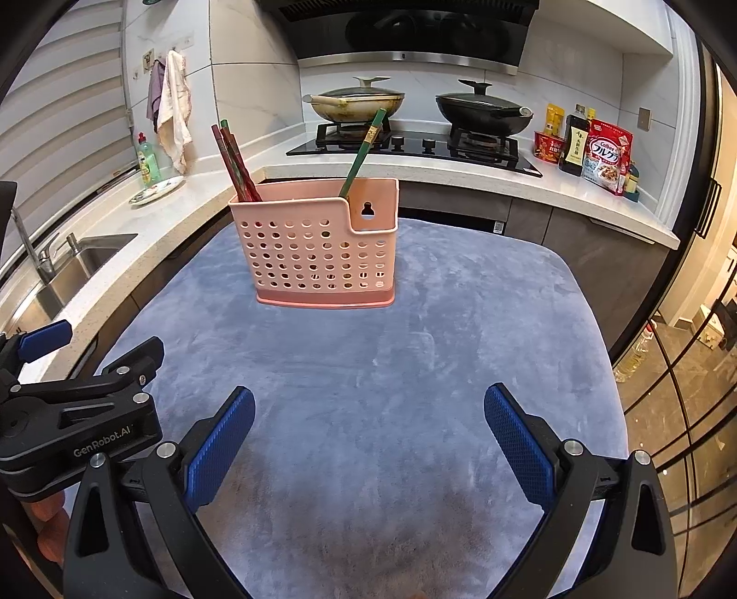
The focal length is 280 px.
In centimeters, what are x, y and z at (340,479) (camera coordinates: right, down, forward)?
(-2.5, 14.5, 21.3)

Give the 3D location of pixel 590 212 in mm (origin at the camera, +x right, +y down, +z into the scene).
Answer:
(584, -258, 557)

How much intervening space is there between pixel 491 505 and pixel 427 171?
669 mm

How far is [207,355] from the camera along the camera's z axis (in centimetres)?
30.2

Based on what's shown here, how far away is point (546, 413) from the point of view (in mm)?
245

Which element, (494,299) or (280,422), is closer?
(280,422)

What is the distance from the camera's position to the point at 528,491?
0.231 ft

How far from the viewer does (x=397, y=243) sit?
47.0cm

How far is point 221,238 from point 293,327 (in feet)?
1.03

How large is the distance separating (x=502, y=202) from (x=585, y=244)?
11.54 inches

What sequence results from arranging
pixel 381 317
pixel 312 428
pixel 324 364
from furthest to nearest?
1. pixel 381 317
2. pixel 324 364
3. pixel 312 428

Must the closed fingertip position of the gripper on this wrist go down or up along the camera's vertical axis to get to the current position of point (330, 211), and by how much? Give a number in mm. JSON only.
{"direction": "up", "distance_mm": 134}

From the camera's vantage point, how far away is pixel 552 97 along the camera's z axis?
2.481ft

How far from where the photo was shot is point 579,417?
235mm

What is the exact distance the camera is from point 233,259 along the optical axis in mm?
448

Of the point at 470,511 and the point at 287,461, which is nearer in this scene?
the point at 470,511

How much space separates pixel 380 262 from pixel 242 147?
0.77 m

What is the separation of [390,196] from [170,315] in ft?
1.15

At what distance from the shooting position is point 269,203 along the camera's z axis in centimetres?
26.3

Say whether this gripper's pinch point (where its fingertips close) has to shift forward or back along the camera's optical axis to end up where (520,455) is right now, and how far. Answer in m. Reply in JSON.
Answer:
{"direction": "back", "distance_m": 0.048}

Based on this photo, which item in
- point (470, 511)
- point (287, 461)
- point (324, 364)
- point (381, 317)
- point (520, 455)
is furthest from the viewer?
point (381, 317)

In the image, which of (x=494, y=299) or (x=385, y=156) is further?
(x=385, y=156)

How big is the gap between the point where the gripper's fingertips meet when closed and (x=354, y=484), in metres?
0.14

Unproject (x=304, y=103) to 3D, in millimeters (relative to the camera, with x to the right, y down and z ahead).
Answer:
(-303, -944, 1034)

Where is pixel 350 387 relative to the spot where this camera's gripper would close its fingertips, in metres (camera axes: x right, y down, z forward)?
(-0.021, 0.041, 0.150)

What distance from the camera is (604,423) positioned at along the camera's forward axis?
0.22 m

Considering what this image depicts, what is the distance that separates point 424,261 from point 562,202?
475mm
